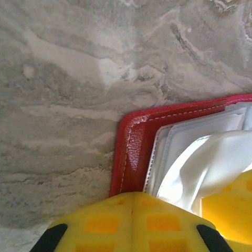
the crumpled whitish leaf seen at (204,158) offset left or right of the fingertips: 4 cm right
Up/down to aim the fingers at the crumpled whitish leaf seen at (204,158) (camera frame): up
